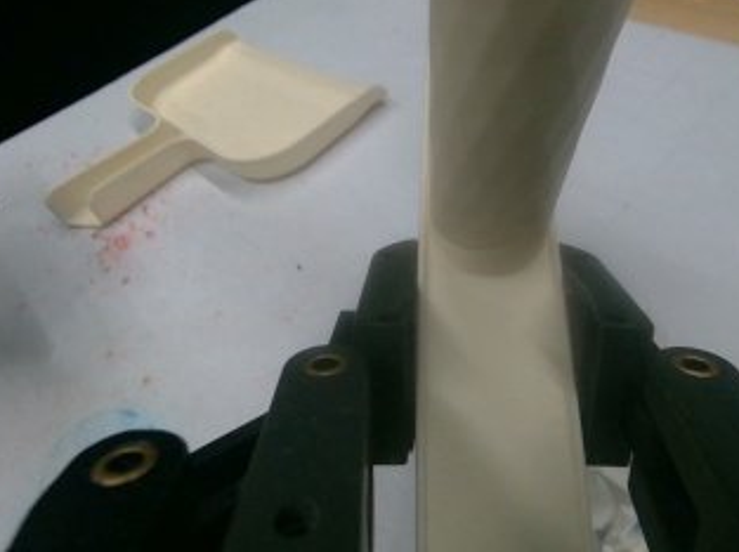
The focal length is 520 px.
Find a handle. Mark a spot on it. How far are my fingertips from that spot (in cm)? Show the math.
Where the fingertips would meet: pixel (478, 298), depth ≈ 11.2 cm
Handle: pixel (90, 201), depth ≈ 28.8 cm
Forward = object depth - fingertip depth = 28.8 - 11.2 = 17.6 cm
Right of the fingertips ≈ -20.5 cm
Down from the fingertips ≈ -4.4 cm
Distance = √(forward² + right² + down²) = √(17.6² + (-20.5)² + (-4.4)²) = 27.4 cm
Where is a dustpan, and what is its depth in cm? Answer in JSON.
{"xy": [249, 112], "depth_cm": 34.9}
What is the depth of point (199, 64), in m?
0.393
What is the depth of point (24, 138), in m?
0.378
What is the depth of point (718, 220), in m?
0.232
